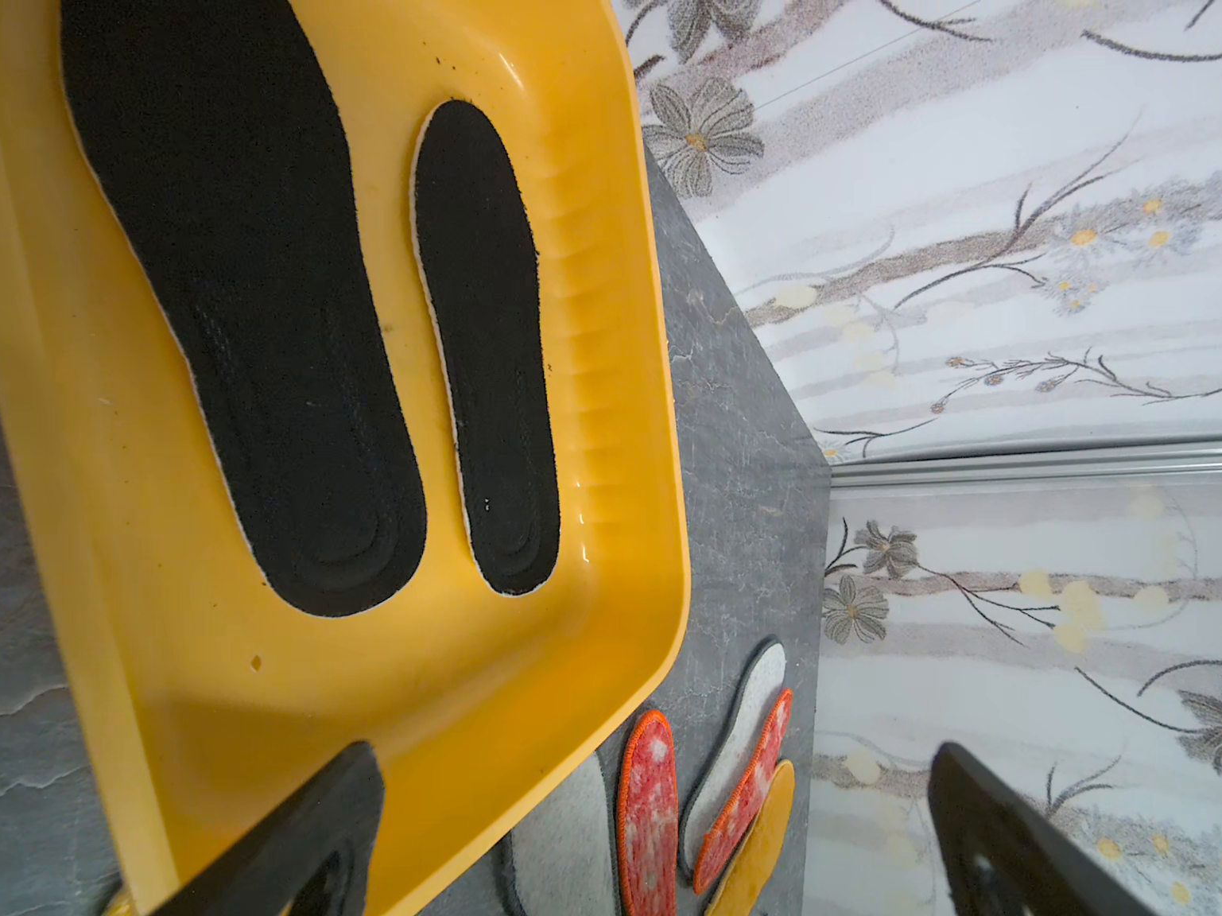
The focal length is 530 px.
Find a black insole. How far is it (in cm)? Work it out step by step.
Location: (204, 110)
Edge pixels: (169, 323), (358, 244)
Size in the image = √((358 - 169)² + (323 - 244)²) = 205 px
Actual size ≈ 7.2 cm
Depth = focal length · actual size / size in the image = 530 · 7.2 / 205 = 18.6 cm
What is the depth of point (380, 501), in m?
0.22
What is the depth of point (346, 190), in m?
0.21
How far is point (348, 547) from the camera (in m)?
0.21
